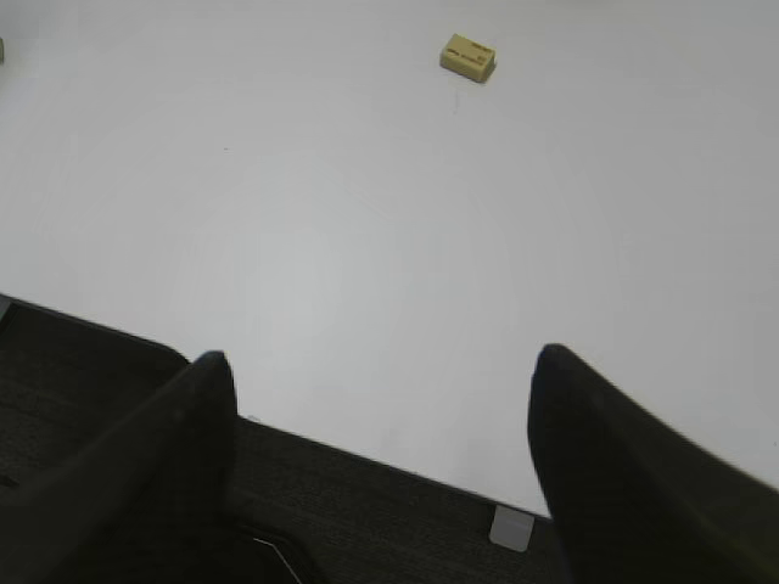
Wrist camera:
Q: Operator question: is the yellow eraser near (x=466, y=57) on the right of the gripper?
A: Yes
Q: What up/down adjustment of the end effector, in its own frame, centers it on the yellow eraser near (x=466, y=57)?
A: Up: 0.037 m
